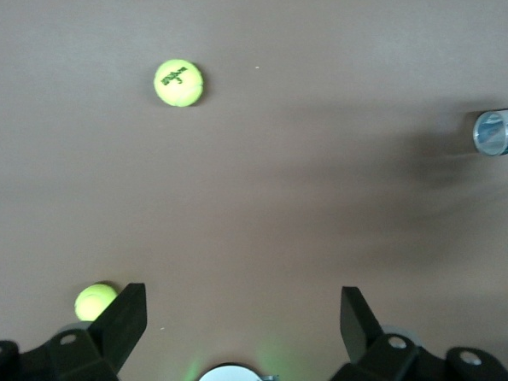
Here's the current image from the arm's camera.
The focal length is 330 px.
the tennis ball seen at column 178, row 78 sideways distance from gripper ... 4 inches left.
the tennis ball seen at column 178, row 78 forward offset from the jaw tips along the tool axis ... 13 inches.
EE-frame vertical error the tennis ball seen at column 178, row 78 ... 7 inches up.
